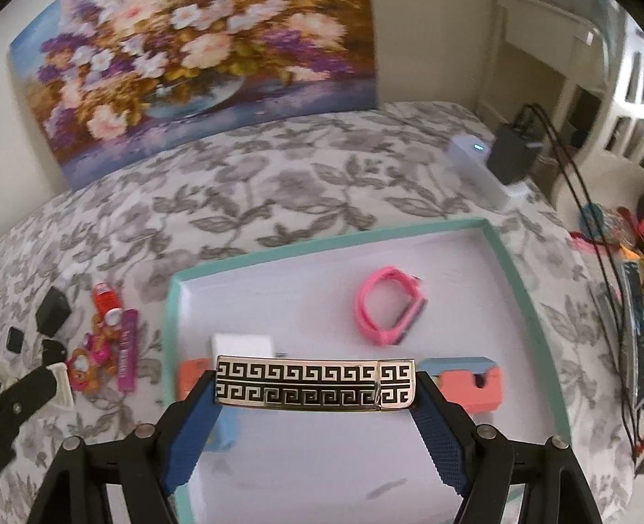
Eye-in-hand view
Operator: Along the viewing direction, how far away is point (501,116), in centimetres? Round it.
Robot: 42 cm.
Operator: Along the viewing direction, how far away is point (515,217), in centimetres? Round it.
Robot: 28 cm.
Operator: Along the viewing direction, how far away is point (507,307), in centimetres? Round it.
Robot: 21 cm.
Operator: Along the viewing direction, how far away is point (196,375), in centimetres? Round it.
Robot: 18 cm.
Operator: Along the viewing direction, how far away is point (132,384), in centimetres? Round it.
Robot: 19 cm.
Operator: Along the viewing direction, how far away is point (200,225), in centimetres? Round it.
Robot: 29 cm.
